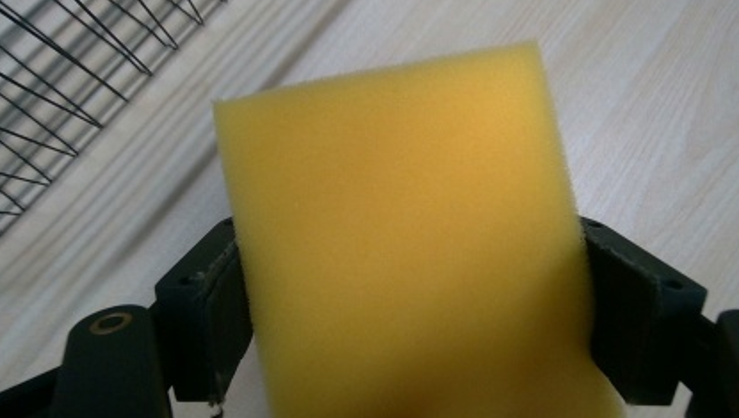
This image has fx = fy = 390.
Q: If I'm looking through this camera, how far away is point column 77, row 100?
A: It's roughly 143 millimetres from the lens.
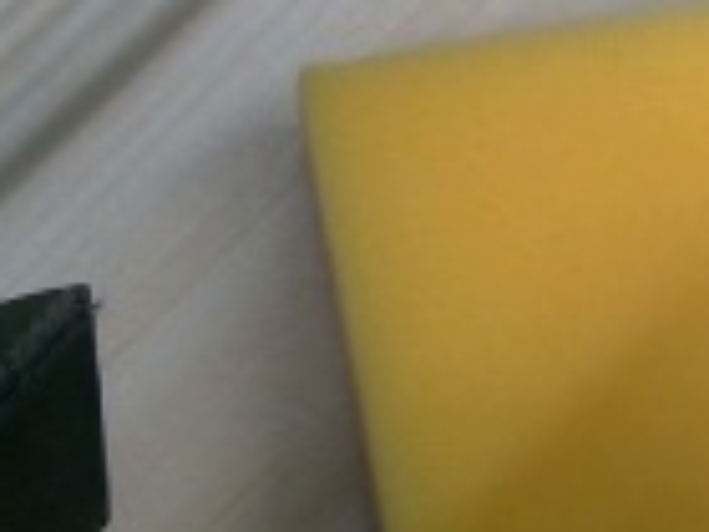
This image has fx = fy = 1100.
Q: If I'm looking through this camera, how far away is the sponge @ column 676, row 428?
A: It's roughly 124 millimetres from the lens.
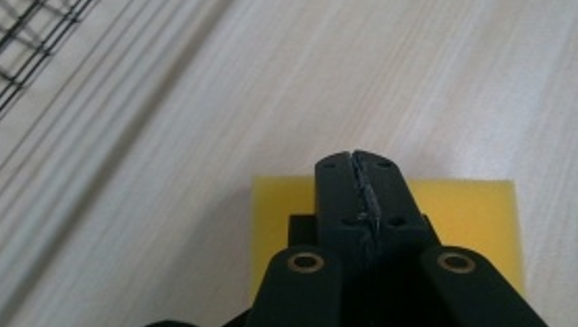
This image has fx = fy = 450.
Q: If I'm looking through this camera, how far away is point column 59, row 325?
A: It's roughly 129 millimetres from the lens.
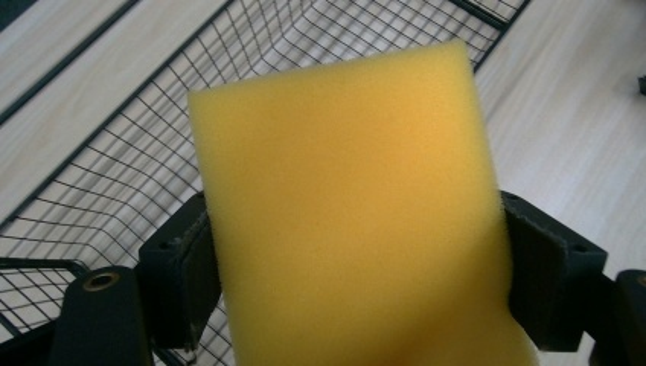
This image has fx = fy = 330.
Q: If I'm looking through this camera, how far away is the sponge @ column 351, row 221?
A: It's roughly 73 millimetres from the lens.
